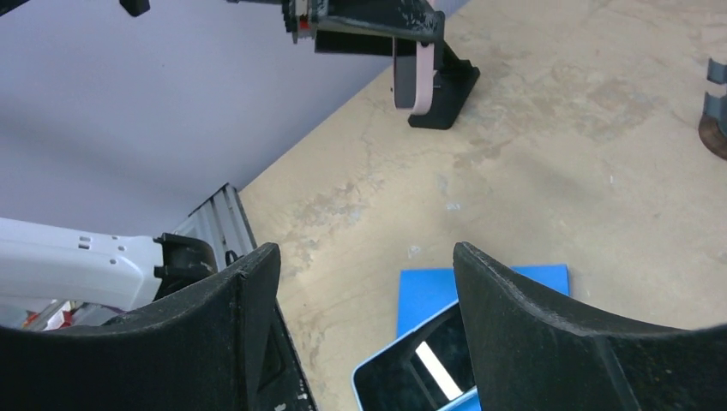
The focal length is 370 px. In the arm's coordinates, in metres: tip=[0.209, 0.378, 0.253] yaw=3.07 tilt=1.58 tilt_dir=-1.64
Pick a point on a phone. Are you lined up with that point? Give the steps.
Phone: at (417, 377)
Spot straight below the gripper: (498, 386)
Offset right in the picture ~ -0.066 m
Offset up in the picture ~ 0.012 m
Picture right, in the arm's axes = (cos(yaw), sin(yaw)) = (cos(3.07), sin(3.07)) = (-0.997, 0.072)
Picture up, in the arm's axes = (-sin(yaw), cos(yaw)) = (-0.072, -0.997)
Move = offset right * picture right + offset up * picture up = -0.066 * (-0.997, 0.072) + 0.012 * (-0.072, -0.997) = (0.065, -0.017) m
New position = tip + move = (0.209, 0.378) + (0.065, -0.017) = (0.274, 0.361) m
Length of the move = sqrt(0.065**2 + (-0.017)**2) = 0.067 m
Lined up (within 0.02 m)? 0.067 >= 0.02, so no
